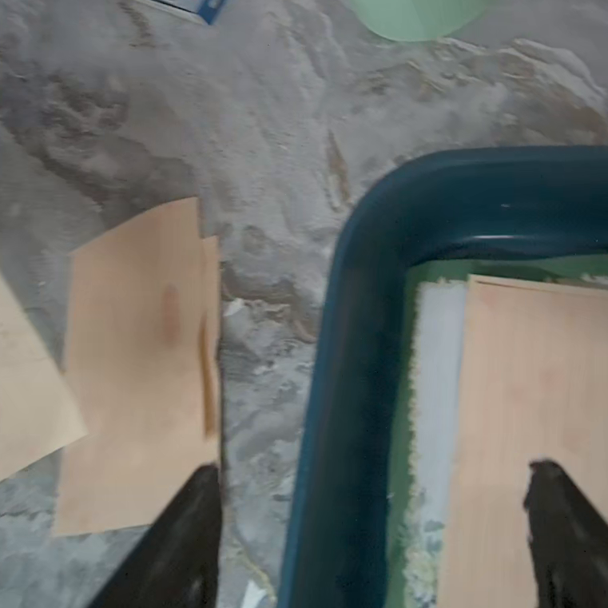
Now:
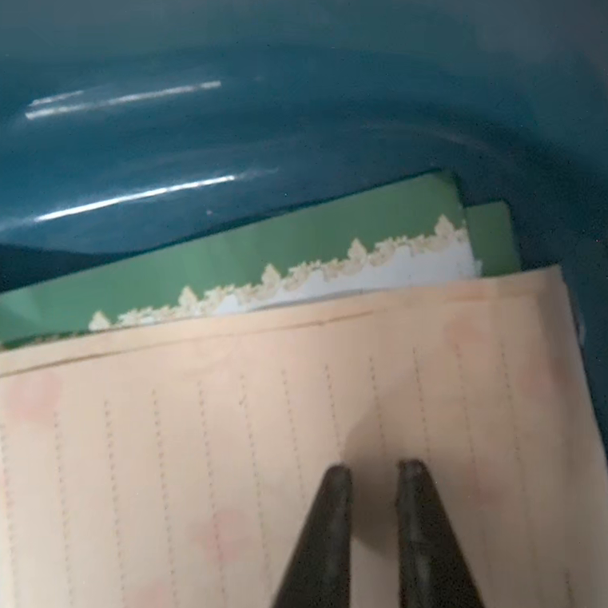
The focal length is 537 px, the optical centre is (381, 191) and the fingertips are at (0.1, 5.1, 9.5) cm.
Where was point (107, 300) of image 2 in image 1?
[520, 270]
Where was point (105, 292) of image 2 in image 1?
[520, 268]
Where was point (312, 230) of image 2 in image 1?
out of view
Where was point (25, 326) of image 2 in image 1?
[489, 270]
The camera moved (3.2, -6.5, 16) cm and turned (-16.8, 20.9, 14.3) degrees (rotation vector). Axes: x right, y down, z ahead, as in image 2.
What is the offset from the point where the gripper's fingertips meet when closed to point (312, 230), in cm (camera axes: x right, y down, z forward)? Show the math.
Match in image 1: out of view, so can't triangulate
Depth ≈ 8.8 cm
Right of the camera = (x - centre x) × depth / focal length = (312 - 381) × 8.8 / 537 = -1.1 cm
Down from the camera = (y - centre y) × depth / focal length = (230 - 191) × 8.8 / 537 = 0.6 cm
Offset = (right, down, depth) - fingertips = (-1.1, 0.6, 8.8) - (0.1, 5.1, 9.5) = (-1.2, -4.5, -0.7) cm
Between the fingers? no
